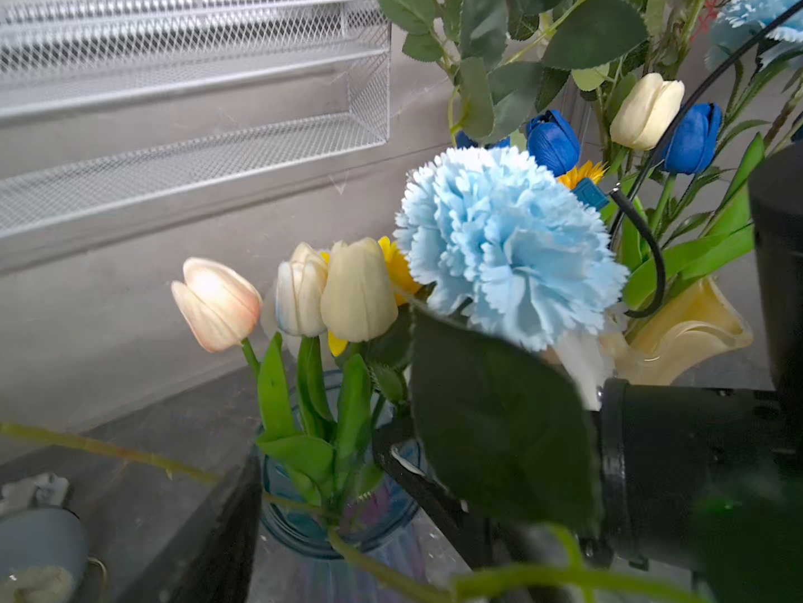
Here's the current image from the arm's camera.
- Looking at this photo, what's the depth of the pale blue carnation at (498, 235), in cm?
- Around 10.0cm.
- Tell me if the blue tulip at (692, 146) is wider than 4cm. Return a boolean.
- false
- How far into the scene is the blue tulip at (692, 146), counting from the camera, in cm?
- Roughly 24.7cm.
